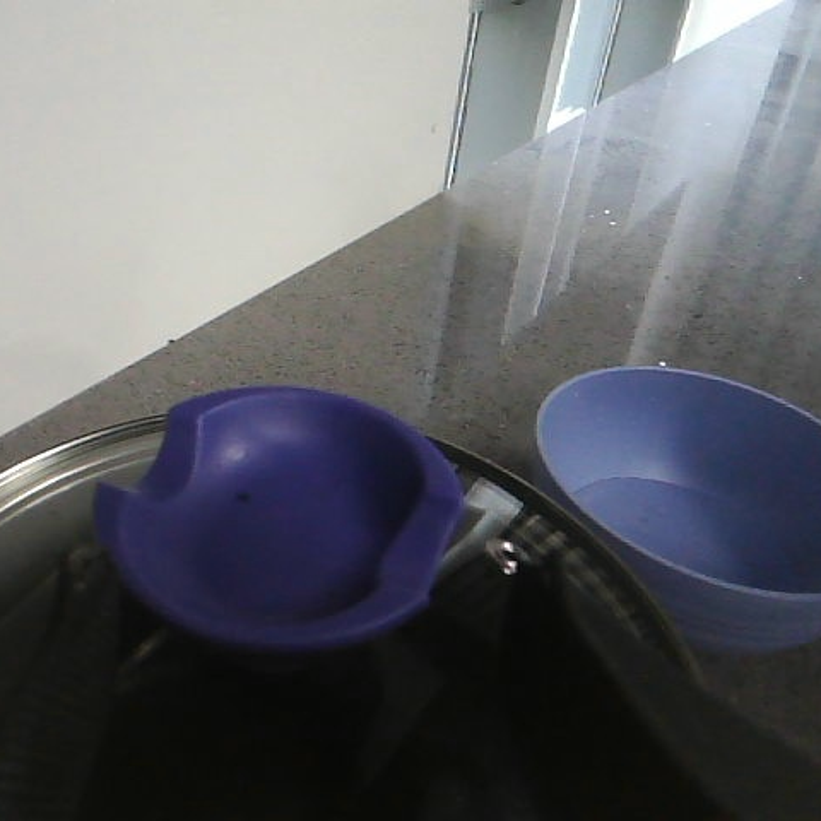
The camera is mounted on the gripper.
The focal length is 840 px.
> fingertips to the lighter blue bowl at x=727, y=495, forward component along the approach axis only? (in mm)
That'd be 271 millimeters.
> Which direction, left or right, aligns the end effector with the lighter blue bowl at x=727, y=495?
I'd say right.
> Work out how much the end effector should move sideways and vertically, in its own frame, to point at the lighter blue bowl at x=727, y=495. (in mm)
Move 204 millimeters to the right and 129 millimeters down.
